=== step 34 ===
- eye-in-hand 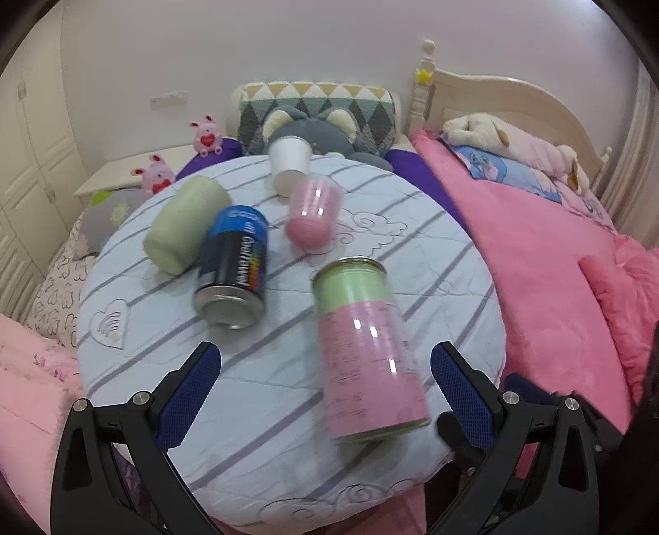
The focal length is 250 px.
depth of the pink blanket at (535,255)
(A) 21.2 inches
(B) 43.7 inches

(A)

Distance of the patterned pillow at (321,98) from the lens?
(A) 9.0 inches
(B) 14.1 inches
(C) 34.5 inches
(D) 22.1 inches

(C)

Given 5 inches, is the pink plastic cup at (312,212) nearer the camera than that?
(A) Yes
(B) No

(B)

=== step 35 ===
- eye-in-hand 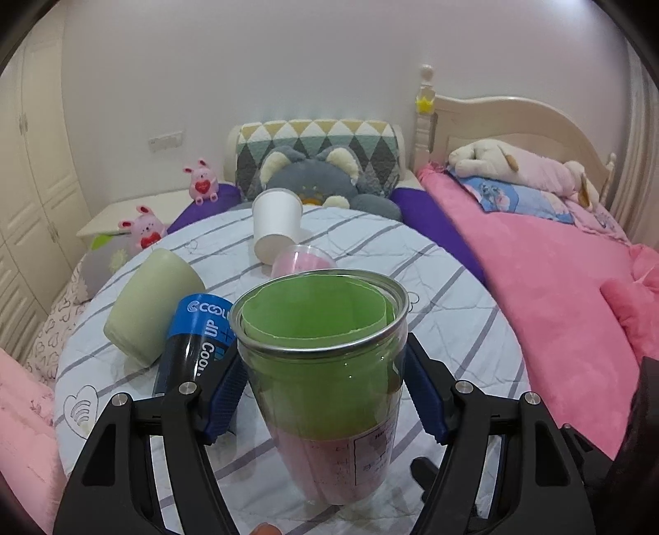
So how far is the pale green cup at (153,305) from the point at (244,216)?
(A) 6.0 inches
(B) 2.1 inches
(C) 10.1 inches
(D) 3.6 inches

(C)

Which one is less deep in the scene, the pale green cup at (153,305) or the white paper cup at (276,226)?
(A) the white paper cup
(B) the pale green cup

(B)

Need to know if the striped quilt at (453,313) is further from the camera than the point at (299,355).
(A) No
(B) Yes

(B)

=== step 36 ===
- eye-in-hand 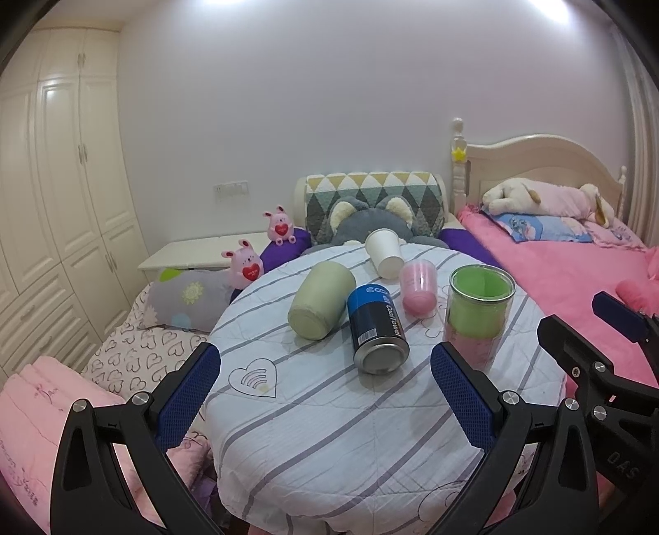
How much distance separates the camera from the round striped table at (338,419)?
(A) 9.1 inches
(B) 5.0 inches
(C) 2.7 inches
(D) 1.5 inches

(A)

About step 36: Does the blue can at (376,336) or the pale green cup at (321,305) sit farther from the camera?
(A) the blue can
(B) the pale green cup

(B)

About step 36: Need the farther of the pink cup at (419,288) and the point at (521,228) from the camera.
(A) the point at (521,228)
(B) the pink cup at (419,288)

(A)

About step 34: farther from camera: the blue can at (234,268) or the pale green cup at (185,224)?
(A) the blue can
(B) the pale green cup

(B)

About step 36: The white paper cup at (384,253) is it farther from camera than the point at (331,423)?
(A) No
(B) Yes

(B)

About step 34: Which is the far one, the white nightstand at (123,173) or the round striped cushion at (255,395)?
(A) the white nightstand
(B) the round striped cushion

(A)

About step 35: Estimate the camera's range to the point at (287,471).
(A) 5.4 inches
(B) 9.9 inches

(A)

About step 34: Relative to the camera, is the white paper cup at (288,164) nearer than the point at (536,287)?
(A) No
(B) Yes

(B)

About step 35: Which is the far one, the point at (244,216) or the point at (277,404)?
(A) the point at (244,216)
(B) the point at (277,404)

(A)

